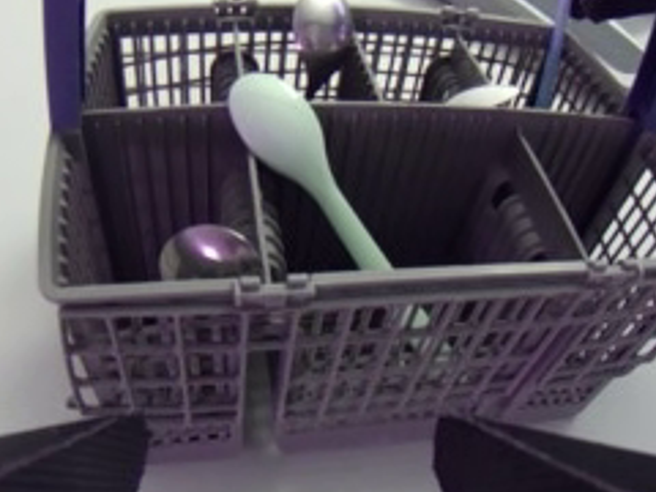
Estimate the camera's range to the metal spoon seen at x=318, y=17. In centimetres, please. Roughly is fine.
24 centimetres from the camera.
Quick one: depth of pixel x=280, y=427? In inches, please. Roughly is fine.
Maybe 9 inches.
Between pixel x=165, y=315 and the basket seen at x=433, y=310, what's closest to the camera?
Pixel x=165, y=315 is closer.
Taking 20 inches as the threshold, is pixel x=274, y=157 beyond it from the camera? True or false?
False.
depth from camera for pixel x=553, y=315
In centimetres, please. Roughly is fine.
Depth: 19 centimetres.
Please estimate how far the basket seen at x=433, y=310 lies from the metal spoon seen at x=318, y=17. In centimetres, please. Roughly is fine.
The distance is about 13 centimetres.
